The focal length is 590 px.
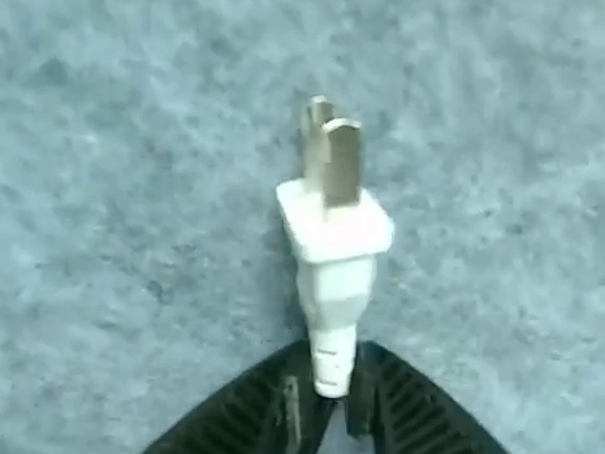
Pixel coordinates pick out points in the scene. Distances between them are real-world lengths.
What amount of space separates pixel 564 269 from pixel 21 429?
0.108 meters

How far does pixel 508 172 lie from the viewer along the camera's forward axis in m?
0.089

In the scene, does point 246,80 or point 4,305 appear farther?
point 4,305

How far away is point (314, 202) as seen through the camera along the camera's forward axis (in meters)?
0.086

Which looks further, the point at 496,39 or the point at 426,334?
the point at 426,334

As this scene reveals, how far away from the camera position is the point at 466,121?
3.43 inches

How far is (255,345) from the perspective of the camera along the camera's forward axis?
10.7 cm

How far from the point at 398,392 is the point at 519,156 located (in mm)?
44

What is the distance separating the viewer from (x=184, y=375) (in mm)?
112

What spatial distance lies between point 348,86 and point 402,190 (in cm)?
1.8

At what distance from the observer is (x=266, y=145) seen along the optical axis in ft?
0.305

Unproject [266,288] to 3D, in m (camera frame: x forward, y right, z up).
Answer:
(0.103, -0.006, -0.011)

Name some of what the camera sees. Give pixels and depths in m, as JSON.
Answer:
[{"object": "white two-prong plug", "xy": [333, 225], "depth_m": 0.082}]

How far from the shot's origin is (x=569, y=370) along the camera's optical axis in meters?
0.102

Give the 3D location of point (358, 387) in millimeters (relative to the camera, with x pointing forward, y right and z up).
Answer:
(101, 10, -28)

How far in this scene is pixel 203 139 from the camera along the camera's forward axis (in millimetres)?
94

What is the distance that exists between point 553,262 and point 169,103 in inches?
2.61
